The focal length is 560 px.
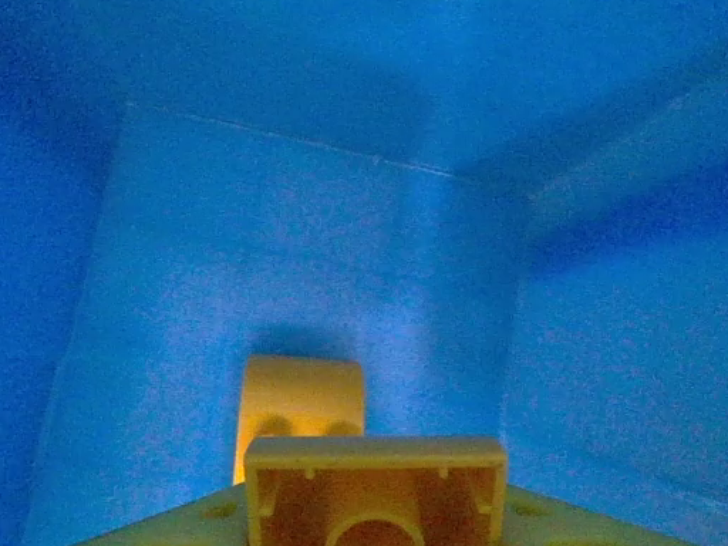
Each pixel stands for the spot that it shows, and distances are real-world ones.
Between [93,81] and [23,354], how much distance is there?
0.229 ft

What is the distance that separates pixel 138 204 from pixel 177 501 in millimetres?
83

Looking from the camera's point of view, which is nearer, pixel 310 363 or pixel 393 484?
pixel 393 484

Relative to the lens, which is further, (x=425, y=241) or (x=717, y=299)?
(x=425, y=241)

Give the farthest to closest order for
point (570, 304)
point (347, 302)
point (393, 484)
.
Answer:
point (347, 302), point (570, 304), point (393, 484)

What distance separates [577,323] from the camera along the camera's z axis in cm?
13.4

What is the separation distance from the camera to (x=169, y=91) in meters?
0.148

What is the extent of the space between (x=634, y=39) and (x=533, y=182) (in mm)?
66

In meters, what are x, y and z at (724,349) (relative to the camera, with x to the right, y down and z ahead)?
(0.059, 0.013, 0.090)

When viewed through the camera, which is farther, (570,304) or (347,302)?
(347,302)

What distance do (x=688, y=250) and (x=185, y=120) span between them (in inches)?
5.17

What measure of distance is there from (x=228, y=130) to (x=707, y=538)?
5.79 inches

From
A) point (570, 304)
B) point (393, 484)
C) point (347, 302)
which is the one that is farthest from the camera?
point (347, 302)

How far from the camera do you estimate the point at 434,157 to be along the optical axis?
0.158m

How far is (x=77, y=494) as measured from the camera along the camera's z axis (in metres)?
0.144

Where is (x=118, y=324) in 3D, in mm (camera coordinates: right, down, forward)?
(-67, 14, 151)

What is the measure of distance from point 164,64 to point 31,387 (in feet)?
0.285

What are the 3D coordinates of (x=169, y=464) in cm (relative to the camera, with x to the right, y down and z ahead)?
(-5.3, 5.2, 14.8)

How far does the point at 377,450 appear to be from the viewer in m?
0.068

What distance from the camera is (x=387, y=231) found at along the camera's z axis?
0.543ft

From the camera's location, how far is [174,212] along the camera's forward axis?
0.157m

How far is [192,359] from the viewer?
0.501 ft

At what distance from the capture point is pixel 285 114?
14.9 centimetres
